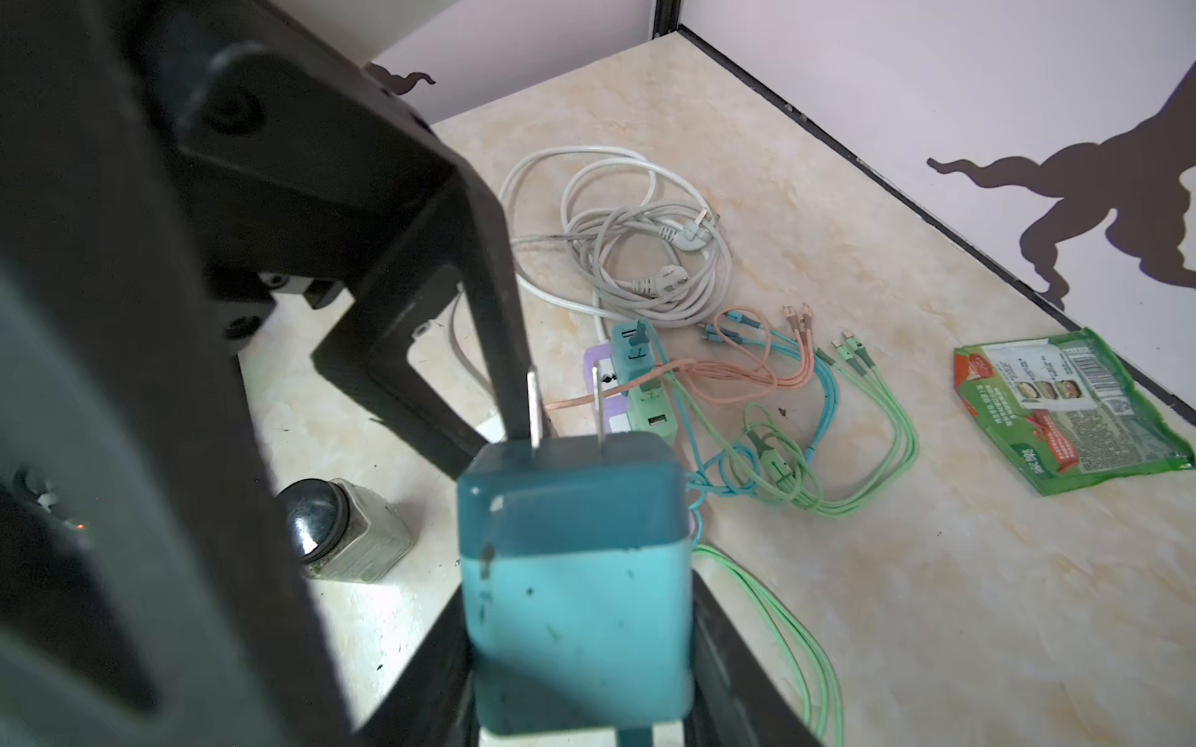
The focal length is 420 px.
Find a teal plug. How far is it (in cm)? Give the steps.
Location: (577, 582)
Opposite edges: (462, 589), (691, 577)
Apparent span = √((691 − 462)² + (589 − 577)²) = 229 px
True span ≈ 3.9 cm
Depth = focal length × true span / apparent span = 420 × 3.9 / 229 = 7.2 cm
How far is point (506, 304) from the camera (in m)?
0.101
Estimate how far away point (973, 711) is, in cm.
27.3
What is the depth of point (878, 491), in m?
0.332
